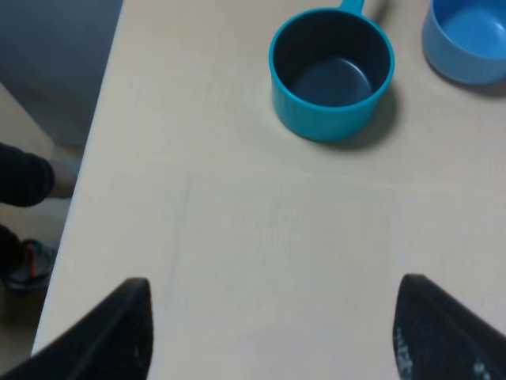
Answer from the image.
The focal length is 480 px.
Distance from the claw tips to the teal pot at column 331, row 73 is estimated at 401 mm.
